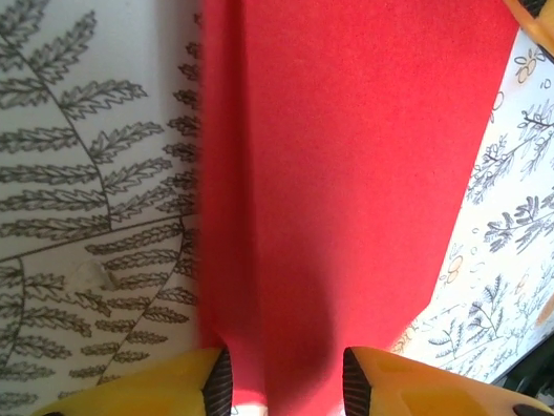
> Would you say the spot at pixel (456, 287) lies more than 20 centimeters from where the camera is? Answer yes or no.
No.
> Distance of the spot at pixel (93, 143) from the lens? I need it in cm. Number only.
5.8
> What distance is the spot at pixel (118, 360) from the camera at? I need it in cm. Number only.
7.8
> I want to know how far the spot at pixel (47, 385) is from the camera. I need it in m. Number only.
0.071
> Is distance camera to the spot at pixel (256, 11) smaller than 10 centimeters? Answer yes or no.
Yes.
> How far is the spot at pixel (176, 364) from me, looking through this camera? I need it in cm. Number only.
7.9
